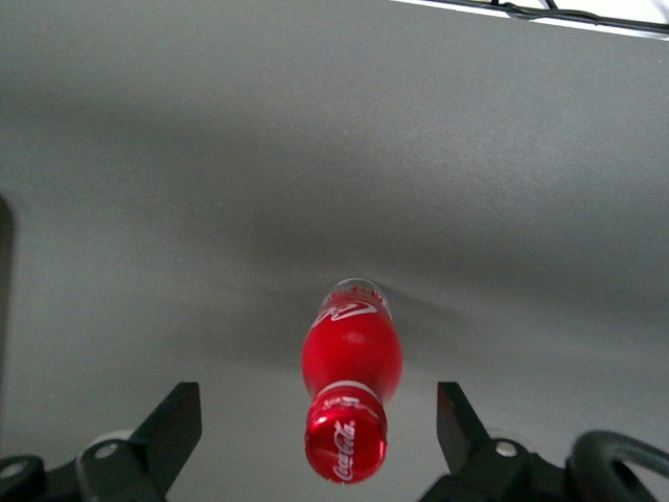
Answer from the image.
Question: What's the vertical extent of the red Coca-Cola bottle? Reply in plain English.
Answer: Its top is 18.3 centimeters up.

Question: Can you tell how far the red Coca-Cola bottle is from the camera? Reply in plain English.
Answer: About 16.5 centimeters from the camera.

